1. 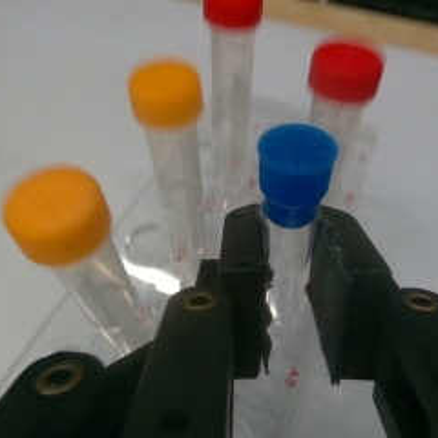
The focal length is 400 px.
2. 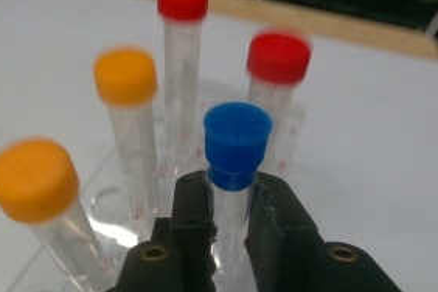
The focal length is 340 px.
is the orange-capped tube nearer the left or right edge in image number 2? left
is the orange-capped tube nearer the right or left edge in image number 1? left
